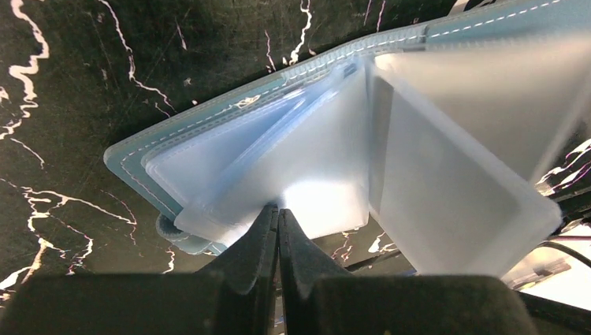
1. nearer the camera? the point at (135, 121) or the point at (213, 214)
the point at (135, 121)
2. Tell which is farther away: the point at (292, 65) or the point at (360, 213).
the point at (360, 213)
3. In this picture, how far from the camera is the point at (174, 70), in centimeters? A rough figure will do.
approximately 9cm
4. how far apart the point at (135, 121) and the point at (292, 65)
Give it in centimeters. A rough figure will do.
approximately 5cm
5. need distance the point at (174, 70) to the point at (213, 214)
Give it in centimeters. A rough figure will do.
approximately 6cm
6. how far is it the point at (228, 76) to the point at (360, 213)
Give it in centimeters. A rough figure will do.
approximately 11cm
